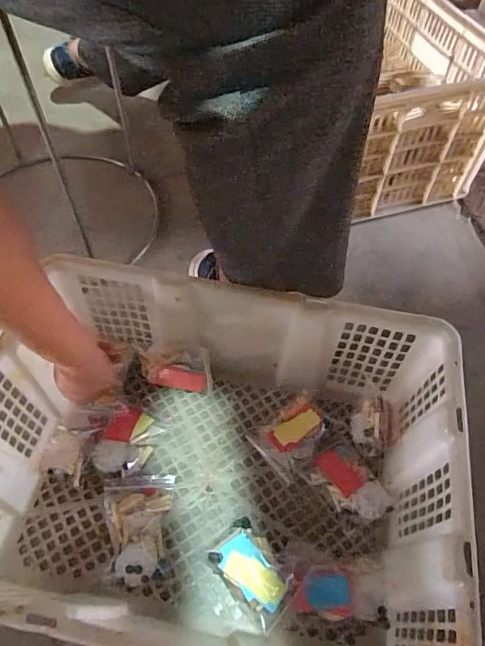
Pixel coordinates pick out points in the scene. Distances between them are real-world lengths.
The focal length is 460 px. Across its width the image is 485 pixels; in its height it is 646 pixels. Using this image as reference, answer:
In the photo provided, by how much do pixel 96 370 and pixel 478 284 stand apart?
606mm

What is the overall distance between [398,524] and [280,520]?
13.3 centimetres

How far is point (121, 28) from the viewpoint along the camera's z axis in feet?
0.87

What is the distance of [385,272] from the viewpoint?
0.76 meters

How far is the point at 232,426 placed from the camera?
0.60 meters

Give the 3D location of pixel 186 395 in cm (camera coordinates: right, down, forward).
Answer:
(-7.6, 9.8, 62.3)

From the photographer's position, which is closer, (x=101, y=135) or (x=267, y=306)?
(x=267, y=306)

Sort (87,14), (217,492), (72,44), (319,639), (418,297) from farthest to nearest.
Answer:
1. (72,44)
2. (418,297)
3. (217,492)
4. (319,639)
5. (87,14)

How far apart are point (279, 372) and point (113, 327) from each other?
232 millimetres

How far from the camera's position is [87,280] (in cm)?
56.0

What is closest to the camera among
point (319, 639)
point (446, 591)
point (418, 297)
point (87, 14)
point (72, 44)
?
point (87, 14)

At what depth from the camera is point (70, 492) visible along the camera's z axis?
0.55m

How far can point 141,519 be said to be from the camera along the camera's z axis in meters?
0.52

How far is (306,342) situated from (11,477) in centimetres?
36.7

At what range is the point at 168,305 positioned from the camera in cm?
55.6

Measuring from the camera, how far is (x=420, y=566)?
445 mm

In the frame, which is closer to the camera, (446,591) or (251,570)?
(446,591)

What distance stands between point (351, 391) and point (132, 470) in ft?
0.97

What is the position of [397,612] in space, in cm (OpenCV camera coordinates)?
(15.7, 29.4, 47.2)

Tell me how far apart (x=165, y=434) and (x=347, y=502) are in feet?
0.78

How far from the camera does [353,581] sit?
47.7cm

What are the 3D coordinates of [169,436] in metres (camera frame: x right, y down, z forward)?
(-0.094, 0.145, 0.595)
